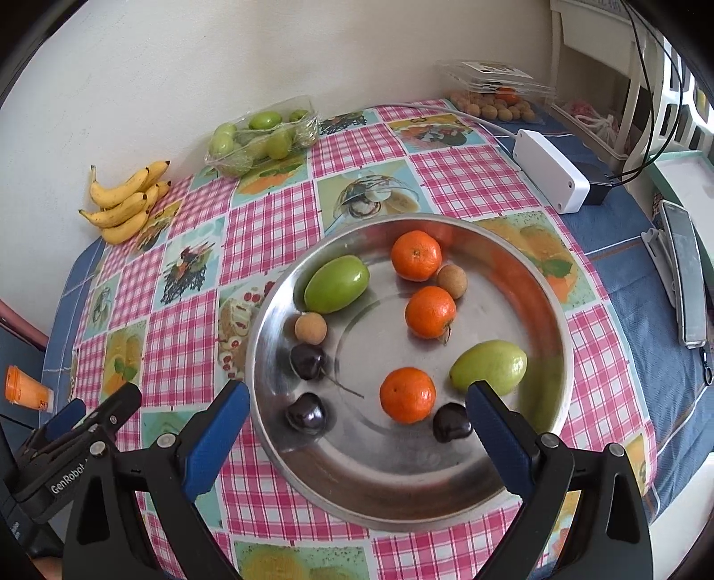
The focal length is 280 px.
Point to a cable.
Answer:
(504, 131)

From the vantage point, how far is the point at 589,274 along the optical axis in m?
0.191

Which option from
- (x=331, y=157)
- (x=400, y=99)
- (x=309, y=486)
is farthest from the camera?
(x=400, y=99)

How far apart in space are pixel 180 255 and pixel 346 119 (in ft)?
1.145

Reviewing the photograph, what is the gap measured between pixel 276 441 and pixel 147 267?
35.1cm

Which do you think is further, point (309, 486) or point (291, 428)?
point (291, 428)

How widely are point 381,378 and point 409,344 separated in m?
0.033

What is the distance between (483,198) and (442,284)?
13.4 centimetres

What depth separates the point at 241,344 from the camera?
0.238 metres

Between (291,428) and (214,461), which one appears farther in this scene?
(291,428)

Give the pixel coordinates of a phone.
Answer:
[687,277]

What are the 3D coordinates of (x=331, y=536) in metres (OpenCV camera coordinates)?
(-0.017, 0.168, 0.147)

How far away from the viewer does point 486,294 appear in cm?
20.6

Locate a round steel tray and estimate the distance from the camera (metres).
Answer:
(461,487), 0.142 metres

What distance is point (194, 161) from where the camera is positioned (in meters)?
0.427

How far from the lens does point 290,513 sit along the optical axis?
0.162 meters

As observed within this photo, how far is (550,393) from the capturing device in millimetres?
144

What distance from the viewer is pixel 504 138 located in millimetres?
299

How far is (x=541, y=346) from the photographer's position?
0.166 metres

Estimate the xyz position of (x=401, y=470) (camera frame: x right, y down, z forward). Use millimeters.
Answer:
(32, 114, 165)
